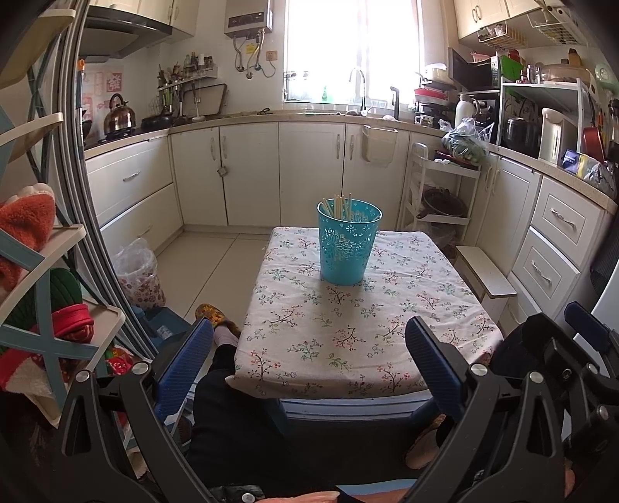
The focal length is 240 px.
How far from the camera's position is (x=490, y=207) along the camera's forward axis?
935mm

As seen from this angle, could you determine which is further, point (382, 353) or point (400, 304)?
point (400, 304)

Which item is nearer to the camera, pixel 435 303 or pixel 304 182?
pixel 435 303

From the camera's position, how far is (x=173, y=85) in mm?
1348

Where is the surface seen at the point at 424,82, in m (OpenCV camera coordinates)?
(0.850, -1.229, 1.253)

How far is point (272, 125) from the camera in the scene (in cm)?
120.9

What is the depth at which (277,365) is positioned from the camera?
338mm

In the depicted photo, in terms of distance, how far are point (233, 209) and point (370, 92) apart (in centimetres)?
138.5

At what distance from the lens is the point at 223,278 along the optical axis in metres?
1.226

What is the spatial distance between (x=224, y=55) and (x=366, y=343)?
2136 mm

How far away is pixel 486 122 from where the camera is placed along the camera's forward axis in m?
0.984

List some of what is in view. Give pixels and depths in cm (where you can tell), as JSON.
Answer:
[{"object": "turquoise perforated cup", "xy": [343, 242], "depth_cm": 45.6}, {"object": "small table", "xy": [310, 348], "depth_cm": 37.1}, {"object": "lined waste bin", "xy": [137, 271], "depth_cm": 81.0}, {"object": "shelf rack", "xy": [47, 271]}]

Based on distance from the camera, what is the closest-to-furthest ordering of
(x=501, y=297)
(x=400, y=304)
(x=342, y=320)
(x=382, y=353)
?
(x=382, y=353), (x=342, y=320), (x=400, y=304), (x=501, y=297)

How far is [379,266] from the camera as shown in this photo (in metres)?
0.585

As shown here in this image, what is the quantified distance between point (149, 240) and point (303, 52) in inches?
70.04

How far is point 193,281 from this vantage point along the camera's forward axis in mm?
1185

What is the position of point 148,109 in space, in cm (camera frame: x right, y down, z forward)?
(-137.9, -123.0, 144.5)

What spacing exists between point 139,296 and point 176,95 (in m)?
1.599
